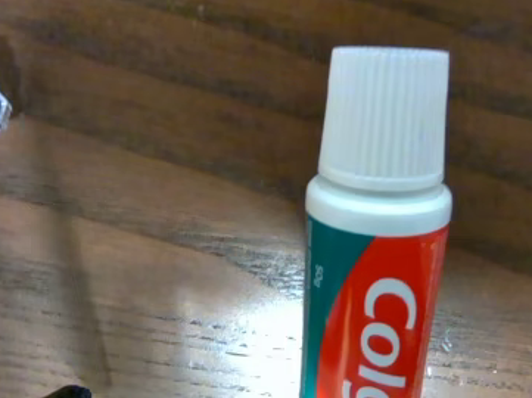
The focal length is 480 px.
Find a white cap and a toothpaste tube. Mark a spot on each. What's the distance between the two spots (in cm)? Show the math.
White cap: pixel (388, 81), depth ≈ 6.2 cm
Toothpaste tube: pixel (378, 202), depth ≈ 6.4 cm
Gap in the image plane ≈ 1.6 cm
Depth gap = 6.4 - 6.2 = 0.2 cm
Straight-line distance = √(gap in the image plane² + depth gap²) = √(1.6² + 0.2²) = 1.6 cm
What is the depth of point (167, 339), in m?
0.097
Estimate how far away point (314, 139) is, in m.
0.081
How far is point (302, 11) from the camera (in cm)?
7.4
